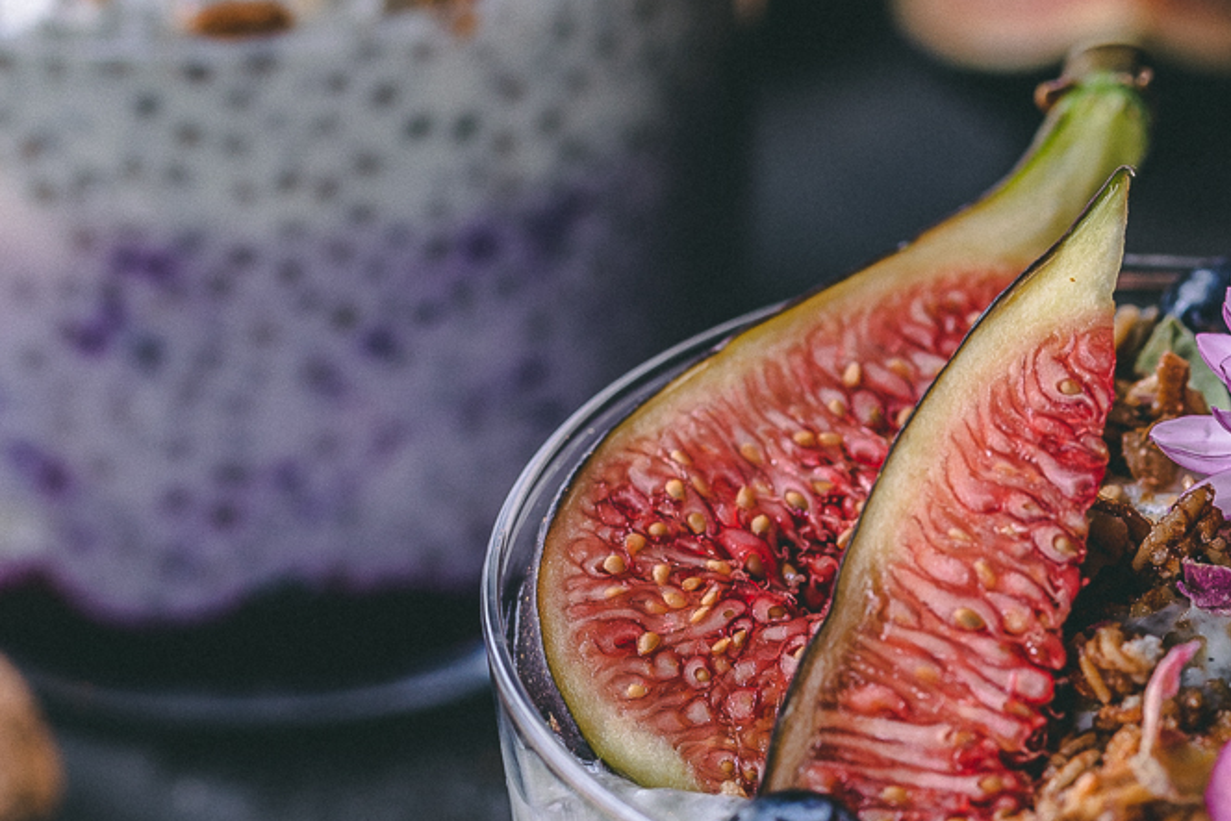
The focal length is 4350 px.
(1) I want to know how far the fig slice located at 783,467 is from the camera. Report lengths in inches. Round it. Say it as you would aloud.
Solution: Thirteen inches.
